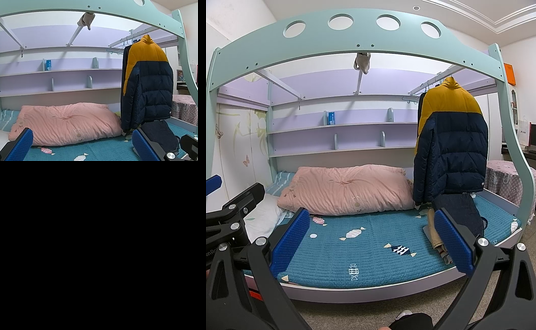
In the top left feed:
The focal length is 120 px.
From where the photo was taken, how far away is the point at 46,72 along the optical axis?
2.416 metres

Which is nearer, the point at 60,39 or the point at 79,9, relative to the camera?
the point at 79,9

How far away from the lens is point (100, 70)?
288.2 centimetres

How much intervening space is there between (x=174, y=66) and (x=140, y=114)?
9.275ft

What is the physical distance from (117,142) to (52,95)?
169.5cm

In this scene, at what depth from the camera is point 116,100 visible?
10.095 ft

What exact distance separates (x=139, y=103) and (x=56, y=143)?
4.155 ft

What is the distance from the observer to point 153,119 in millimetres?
1832

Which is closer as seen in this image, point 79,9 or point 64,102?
point 79,9

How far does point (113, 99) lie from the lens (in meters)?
3.046

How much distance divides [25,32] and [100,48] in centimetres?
180.4

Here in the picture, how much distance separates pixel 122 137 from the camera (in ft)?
5.681

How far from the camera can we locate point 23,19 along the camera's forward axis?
2.263 m

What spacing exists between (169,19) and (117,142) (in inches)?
77.77

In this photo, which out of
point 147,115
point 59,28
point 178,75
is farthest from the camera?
point 178,75

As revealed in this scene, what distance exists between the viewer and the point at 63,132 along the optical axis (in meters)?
1.514

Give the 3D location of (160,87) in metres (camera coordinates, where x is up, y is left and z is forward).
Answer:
(-0.089, -0.996, 1.847)

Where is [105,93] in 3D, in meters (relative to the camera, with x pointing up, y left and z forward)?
(-0.306, -0.164, 2.976)

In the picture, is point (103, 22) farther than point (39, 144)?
Yes

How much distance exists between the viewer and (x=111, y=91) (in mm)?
3023

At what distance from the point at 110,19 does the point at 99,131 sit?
8.949 feet

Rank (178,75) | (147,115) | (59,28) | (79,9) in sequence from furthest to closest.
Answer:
1. (178,75)
2. (59,28)
3. (147,115)
4. (79,9)

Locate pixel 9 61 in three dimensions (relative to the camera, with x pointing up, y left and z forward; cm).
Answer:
(49.1, 196.7, 224.5)
